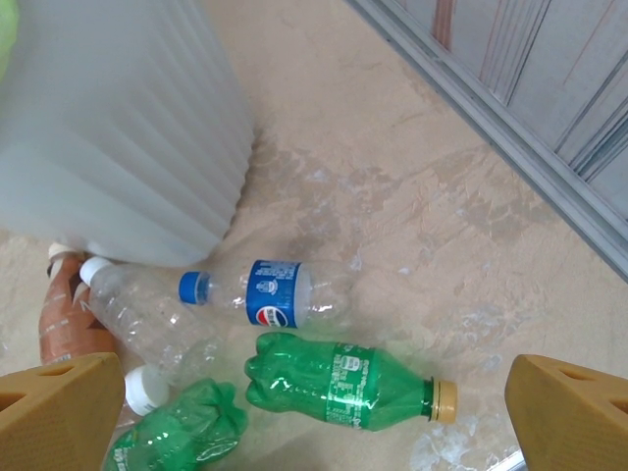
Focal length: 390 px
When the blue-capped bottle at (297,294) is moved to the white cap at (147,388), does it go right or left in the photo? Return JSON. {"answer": "left"}
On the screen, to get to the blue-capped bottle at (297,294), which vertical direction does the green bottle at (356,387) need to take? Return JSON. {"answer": "up"}
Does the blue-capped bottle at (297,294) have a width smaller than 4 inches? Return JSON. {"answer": true}
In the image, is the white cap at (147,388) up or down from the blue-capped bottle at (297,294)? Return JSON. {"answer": "down"}
